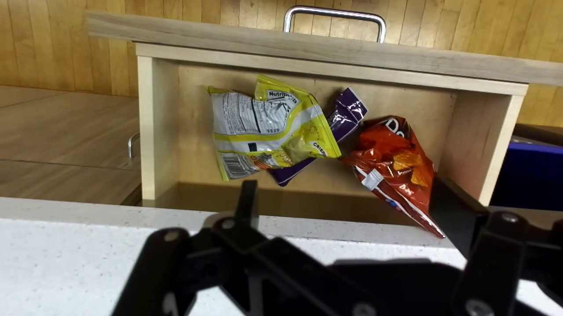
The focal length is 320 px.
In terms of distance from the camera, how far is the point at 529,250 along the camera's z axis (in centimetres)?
11.0

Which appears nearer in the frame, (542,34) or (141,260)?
(141,260)

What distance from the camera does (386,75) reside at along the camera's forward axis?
0.957ft

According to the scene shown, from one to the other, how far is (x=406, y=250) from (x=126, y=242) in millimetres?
244

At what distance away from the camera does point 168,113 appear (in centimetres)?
36.1

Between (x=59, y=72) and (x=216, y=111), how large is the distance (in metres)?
0.96

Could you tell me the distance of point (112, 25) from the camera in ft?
0.87

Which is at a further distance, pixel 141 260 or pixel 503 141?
pixel 503 141

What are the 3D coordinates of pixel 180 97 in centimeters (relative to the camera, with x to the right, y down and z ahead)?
(-12.7, -7.5, 39.7)

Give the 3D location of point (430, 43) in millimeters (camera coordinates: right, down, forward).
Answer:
(475, -373, 1044)

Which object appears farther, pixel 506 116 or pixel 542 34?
pixel 542 34

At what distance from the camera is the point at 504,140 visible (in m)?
0.32

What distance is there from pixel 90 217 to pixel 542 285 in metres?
0.30

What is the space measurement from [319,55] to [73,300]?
306 millimetres

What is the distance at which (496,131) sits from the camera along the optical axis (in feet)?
1.06

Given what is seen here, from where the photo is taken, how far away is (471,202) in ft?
0.43

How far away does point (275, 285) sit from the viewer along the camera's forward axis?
0.286 feet
